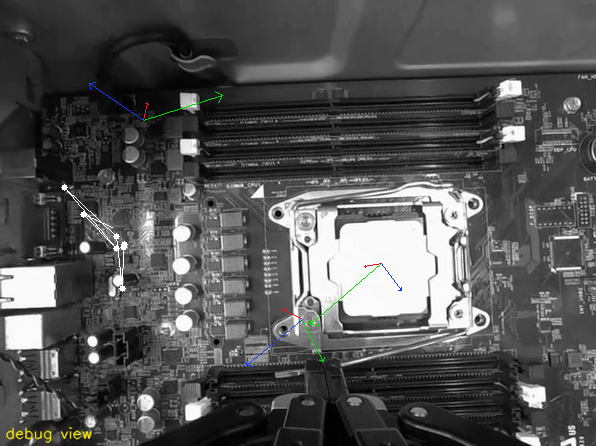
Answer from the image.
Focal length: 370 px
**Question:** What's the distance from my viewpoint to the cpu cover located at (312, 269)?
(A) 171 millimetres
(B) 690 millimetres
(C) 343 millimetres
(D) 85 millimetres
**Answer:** (A) 171 millimetres

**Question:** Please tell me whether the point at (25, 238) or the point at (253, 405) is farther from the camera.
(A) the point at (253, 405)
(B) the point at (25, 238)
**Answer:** (B) the point at (25, 238)

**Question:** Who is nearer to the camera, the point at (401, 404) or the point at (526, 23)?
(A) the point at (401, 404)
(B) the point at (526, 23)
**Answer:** (B) the point at (526, 23)

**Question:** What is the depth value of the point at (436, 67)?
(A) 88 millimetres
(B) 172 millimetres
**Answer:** (B) 172 millimetres

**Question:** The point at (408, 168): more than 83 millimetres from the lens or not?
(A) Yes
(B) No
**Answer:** (A) Yes

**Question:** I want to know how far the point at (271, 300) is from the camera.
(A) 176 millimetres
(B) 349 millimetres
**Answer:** (A) 176 millimetres

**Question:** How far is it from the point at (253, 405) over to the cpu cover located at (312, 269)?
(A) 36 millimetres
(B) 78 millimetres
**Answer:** (B) 78 millimetres

